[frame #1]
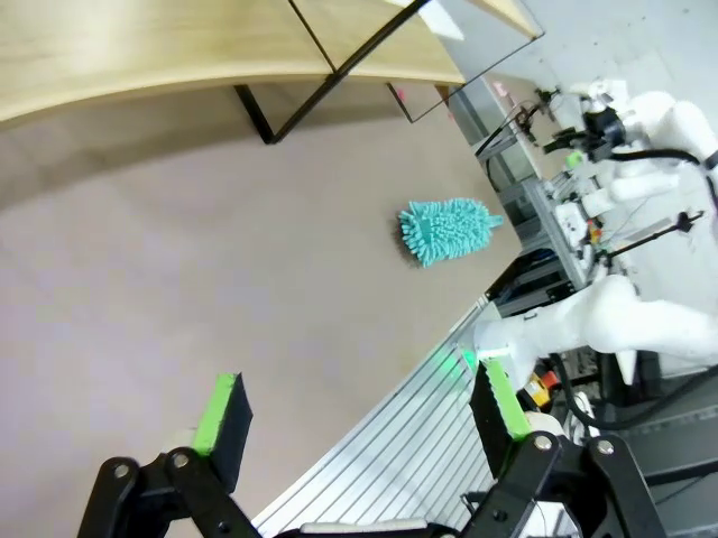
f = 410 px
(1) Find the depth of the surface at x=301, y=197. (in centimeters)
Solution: 57.5 cm
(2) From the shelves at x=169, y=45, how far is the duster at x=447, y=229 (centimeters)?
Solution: 55.5 cm
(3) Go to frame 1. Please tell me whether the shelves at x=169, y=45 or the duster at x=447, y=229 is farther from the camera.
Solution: the duster
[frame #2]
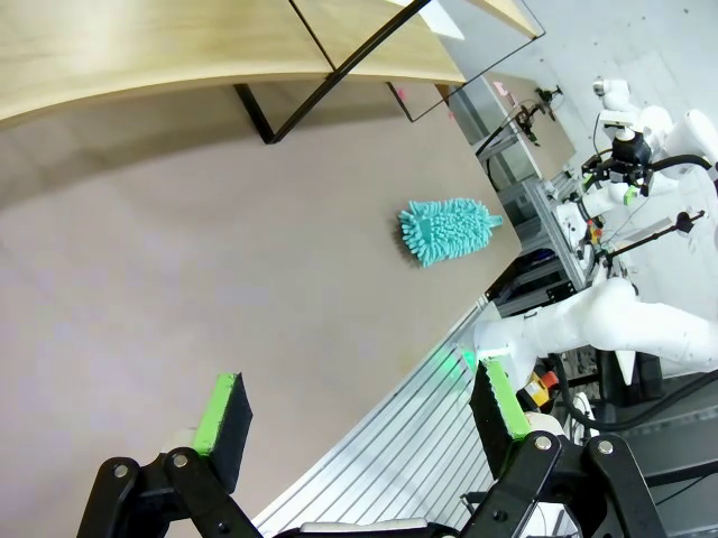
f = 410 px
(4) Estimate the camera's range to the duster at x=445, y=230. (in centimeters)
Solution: 72.4 cm
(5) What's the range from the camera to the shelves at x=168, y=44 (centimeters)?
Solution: 30.3 cm
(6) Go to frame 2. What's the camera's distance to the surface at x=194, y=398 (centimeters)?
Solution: 38.8 cm
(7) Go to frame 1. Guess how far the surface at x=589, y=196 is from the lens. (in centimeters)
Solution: 168.9 cm
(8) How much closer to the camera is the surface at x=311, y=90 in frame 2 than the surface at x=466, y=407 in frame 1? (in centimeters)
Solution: 21.9 cm
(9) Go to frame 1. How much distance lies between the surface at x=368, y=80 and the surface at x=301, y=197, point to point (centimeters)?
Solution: 19.3 cm
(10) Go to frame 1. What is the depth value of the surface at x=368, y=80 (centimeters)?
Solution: 51.8 cm
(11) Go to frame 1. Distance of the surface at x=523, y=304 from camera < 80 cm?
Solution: no
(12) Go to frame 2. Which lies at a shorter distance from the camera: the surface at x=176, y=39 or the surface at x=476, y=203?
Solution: the surface at x=176, y=39
